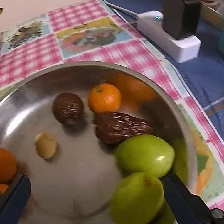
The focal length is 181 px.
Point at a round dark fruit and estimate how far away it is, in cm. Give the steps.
Location: (68, 107)
Edges: (68, 92), (68, 126)
Size in the image = 126 − 92 = 34 px
Physical size ≈ 3.6 cm
Distance = focal length × physical size / size in the image = 181 × 3.6 / 34 = 19.2 cm
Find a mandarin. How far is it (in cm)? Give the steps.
Location: (105, 98)
Edges: (88, 99), (122, 96)
Size in the image = √((122 − 88)² + (99 − 96)²) = 34 px
Physical size ≈ 3.6 cm
Distance = focal length × physical size / size in the image = 181 × 3.6 / 34 = 19.2 cm
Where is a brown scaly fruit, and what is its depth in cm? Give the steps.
Location: (120, 126)
Edges: (95, 130), (147, 121)
Size in the image = √((147 − 95)² + (130 − 121)²) = 53 px
Physical size ≈ 5.3 cm
Distance = focal length × physical size / size in the image = 181 × 5.3 / 53 = 18.1 cm
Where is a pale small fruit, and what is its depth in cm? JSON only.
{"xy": [45, 145], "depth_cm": 17.9}
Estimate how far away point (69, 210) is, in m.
0.162
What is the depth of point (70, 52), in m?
0.261
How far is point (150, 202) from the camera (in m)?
0.117
